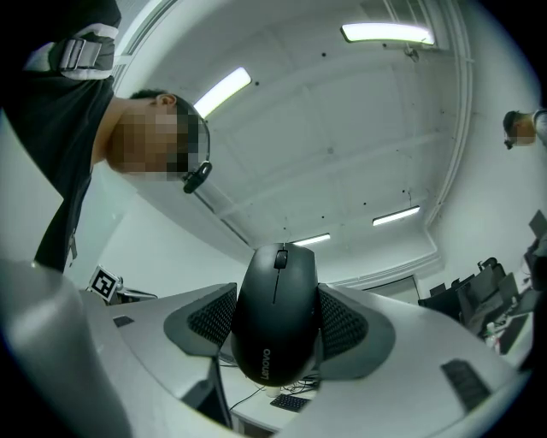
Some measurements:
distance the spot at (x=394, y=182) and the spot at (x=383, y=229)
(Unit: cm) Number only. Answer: 168
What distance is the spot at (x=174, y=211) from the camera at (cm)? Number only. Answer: 213
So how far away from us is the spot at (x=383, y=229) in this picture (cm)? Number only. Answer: 332
